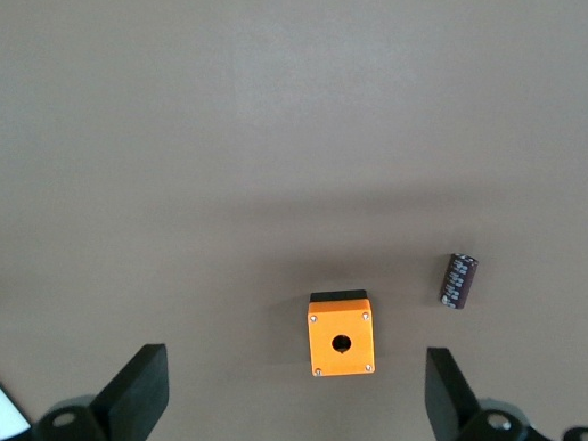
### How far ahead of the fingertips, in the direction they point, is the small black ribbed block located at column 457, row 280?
Counting only the direction the gripper points, the small black ribbed block located at column 457, row 280 is ahead of the jaw tips by 35.5 centimetres.

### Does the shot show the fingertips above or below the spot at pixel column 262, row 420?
The fingertips appear above the spot at pixel column 262, row 420 in the shot.

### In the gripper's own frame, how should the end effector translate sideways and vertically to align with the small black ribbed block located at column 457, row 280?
In the gripper frame, pointing the fingers straight at the small black ribbed block located at column 457, row 280 calls for a shift of 16.7 centimetres to the right and 8.2 centimetres down.

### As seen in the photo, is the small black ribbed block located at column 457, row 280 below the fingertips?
No.

